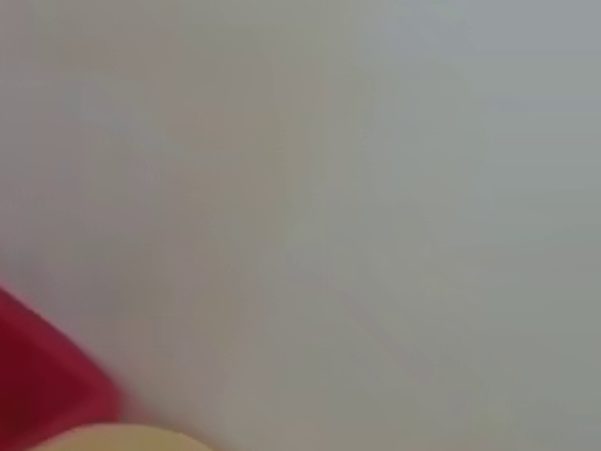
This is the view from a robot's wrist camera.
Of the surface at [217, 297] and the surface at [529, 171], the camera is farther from the surface at [217, 297].
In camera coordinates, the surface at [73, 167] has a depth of 386 mm.
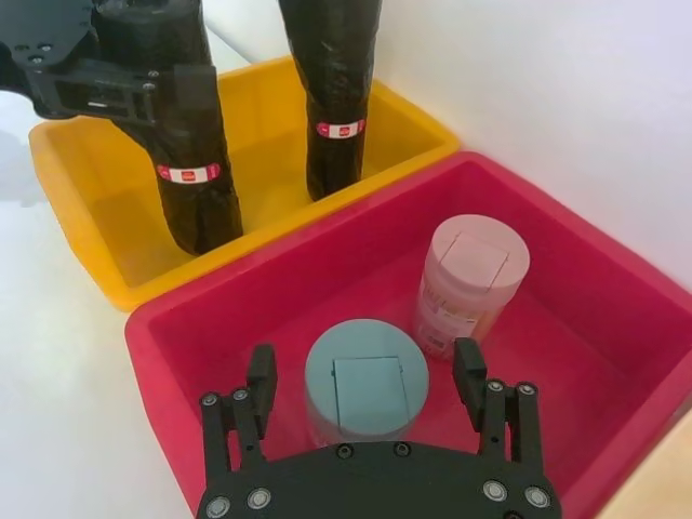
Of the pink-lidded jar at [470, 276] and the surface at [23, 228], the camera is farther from the surface at [23, 228].
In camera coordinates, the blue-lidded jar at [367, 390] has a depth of 160 mm.
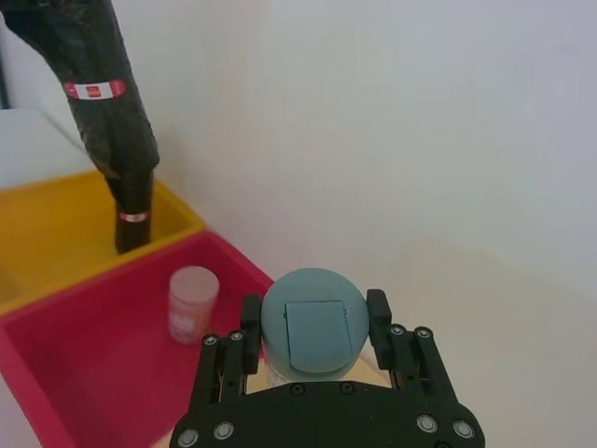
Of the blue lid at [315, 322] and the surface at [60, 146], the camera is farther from the surface at [60, 146].
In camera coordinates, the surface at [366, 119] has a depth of 299 mm.
